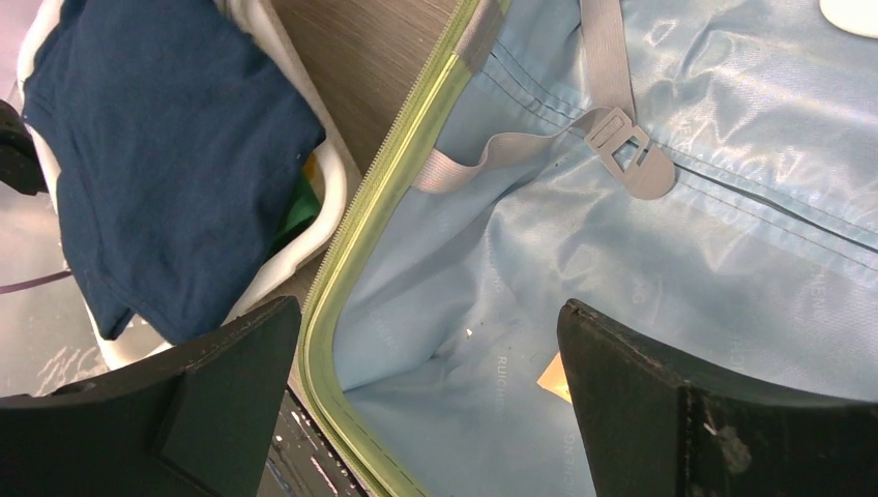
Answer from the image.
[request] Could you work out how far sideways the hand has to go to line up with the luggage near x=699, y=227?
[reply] Right 16 centimeters
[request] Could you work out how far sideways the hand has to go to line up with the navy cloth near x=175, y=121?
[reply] Left 16 centimeters
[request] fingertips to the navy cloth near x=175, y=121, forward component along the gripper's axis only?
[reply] ~17 centimeters
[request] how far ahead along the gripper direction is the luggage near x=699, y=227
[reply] ~9 centimeters
